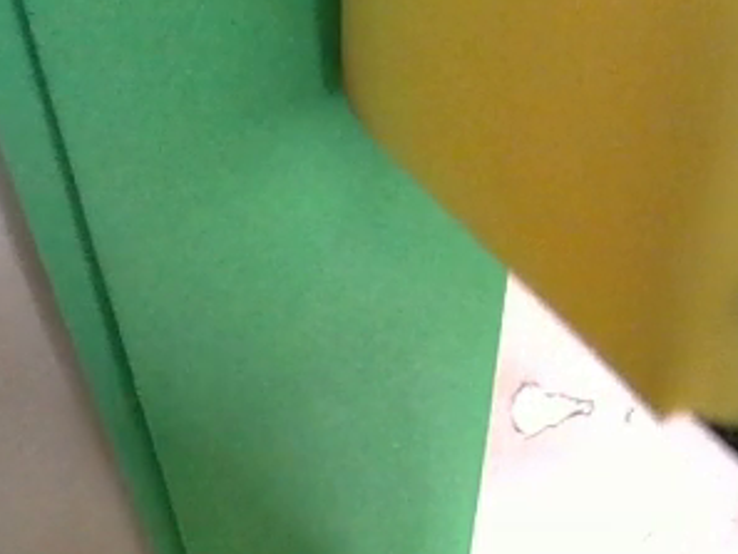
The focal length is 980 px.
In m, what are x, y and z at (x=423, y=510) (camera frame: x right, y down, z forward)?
(0.005, 0.022, 0.092)

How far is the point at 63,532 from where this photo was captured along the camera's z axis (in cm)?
7.3

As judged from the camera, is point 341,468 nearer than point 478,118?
No

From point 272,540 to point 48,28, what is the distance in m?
0.045

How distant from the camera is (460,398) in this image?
3.60 inches

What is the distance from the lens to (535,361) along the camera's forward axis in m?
0.099

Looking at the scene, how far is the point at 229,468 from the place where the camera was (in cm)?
7.8

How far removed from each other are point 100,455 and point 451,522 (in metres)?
0.037

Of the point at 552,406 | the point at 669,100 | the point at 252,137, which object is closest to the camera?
the point at 669,100

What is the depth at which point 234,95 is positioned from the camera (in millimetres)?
72

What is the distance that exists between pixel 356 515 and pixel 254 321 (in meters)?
0.022

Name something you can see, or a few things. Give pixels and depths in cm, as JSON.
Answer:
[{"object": "folded green paper", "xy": [277, 214], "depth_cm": 7.6}]

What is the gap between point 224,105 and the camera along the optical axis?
2.82 inches

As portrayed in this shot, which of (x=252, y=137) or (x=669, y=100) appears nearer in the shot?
(x=669, y=100)

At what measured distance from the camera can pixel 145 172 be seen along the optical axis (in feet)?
0.228

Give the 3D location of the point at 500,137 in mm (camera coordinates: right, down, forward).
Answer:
(8, -9, 61)

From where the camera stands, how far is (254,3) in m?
0.071

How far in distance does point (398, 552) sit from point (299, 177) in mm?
37
